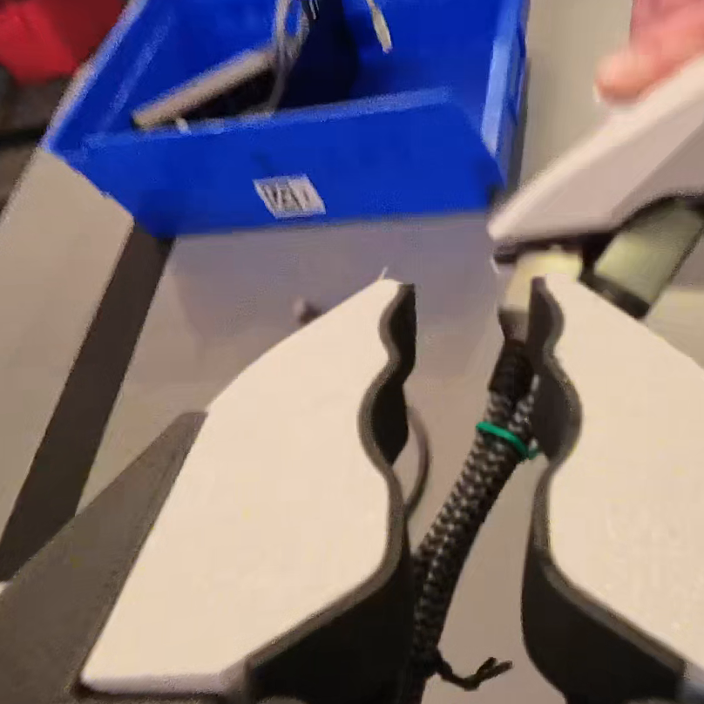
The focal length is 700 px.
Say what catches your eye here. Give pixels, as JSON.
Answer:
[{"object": "braided cable", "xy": [463, 492]}]

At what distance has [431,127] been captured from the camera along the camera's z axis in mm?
397

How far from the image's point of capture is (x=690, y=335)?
352 mm

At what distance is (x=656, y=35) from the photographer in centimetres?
16.7

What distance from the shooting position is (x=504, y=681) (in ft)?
0.993

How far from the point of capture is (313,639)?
0.222ft
